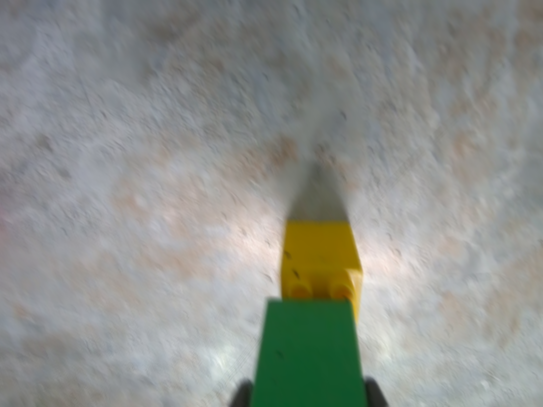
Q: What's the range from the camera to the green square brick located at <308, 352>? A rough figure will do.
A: 89 millimetres.
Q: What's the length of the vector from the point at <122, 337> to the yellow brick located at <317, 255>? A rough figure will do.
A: 140 millimetres.
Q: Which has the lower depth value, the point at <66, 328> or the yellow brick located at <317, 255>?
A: The yellow brick located at <317, 255>.
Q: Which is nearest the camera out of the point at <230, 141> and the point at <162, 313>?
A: The point at <230, 141>.
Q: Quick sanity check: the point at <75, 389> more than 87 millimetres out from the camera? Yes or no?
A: Yes.
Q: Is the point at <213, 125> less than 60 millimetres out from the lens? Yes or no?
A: No.
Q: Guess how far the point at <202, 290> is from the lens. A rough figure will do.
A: 170 millimetres.
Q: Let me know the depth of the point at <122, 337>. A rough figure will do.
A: 190 millimetres.
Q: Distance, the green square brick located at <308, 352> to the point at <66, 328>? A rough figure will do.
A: 172 millimetres.
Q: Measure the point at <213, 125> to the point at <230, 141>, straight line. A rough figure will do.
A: 9 millimetres.
